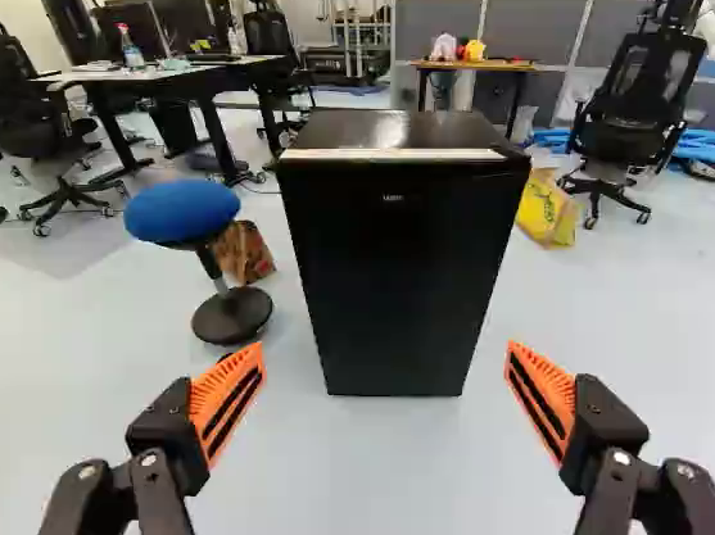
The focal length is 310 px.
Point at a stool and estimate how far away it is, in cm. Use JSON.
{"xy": [177, 213], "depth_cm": 82.6}
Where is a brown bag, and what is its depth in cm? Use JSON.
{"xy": [243, 254], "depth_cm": 140.1}
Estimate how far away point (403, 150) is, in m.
0.583
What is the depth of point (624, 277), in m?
1.527
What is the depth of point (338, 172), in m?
0.549
